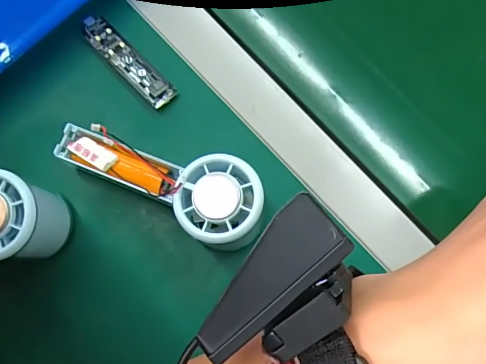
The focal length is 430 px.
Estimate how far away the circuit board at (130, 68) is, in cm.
34.0
